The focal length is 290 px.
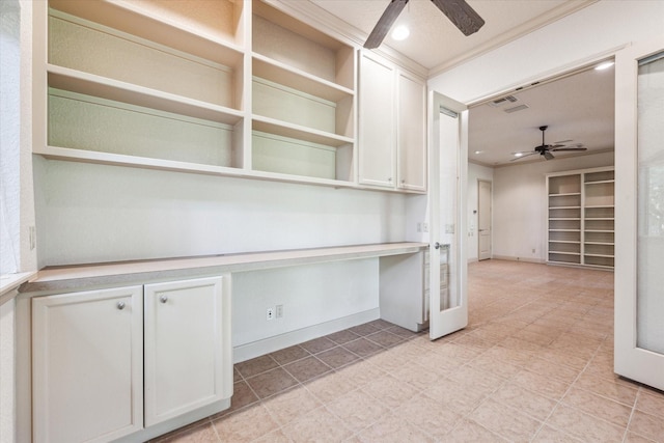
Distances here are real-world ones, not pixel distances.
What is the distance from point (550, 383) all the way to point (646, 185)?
154 cm

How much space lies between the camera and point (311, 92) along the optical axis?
257 cm

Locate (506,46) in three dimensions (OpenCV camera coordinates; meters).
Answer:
(1.62, -1.63, 2.66)

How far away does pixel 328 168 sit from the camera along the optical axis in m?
2.74

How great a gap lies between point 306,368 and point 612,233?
314 inches

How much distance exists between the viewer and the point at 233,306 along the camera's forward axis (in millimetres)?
2262

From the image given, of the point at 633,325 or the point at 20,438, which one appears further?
the point at 633,325

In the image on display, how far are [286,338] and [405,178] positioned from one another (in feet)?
6.29

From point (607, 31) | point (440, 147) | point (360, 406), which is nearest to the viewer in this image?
point (360, 406)

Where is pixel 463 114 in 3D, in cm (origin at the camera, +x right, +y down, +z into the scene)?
(138, -113, 302)

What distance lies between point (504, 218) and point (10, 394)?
9.53 metres

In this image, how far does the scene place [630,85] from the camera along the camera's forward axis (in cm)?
200

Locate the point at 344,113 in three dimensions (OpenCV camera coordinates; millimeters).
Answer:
(120, -998, 2652)

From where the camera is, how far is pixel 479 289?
475cm

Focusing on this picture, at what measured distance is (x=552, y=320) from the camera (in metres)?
3.34

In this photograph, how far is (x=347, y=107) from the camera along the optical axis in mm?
2625

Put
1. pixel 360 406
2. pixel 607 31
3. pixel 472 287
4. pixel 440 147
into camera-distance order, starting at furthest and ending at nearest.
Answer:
pixel 472 287 > pixel 440 147 > pixel 607 31 > pixel 360 406

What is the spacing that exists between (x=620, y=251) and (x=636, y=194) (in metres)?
0.41

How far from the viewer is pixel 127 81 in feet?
5.99

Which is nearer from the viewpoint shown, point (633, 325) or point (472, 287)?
point (633, 325)

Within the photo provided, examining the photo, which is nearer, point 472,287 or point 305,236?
point 305,236

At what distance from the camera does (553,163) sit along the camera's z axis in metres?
7.52

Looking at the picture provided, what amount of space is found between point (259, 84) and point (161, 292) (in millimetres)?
1745
